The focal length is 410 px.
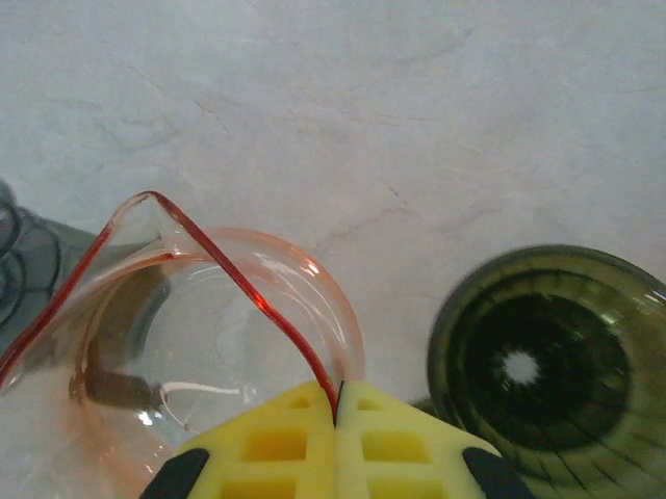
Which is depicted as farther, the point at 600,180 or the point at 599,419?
the point at 600,180

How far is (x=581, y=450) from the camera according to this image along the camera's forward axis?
0.176 meters

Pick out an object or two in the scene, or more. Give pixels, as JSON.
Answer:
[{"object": "orange dripper", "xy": [126, 344]}]

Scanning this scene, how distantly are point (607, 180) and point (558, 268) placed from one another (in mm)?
119

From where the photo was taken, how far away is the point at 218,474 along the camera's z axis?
5.7cm

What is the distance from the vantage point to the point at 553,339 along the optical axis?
0.710 feet

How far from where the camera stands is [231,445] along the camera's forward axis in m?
0.065

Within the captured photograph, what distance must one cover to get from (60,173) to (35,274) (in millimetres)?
195

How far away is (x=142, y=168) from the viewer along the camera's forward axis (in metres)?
0.347

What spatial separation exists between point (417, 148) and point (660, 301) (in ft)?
0.571

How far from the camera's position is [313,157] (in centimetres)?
30.9

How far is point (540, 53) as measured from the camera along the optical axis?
0.285m

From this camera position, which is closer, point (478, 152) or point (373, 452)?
point (373, 452)

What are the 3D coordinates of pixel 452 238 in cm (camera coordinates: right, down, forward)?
(8.2, -0.8, 26.9)

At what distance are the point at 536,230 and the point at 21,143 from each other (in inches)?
17.98

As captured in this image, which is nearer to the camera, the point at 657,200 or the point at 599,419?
the point at 599,419

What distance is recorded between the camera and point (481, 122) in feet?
0.930

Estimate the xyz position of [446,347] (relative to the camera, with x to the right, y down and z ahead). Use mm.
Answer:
(52, 42, 178)
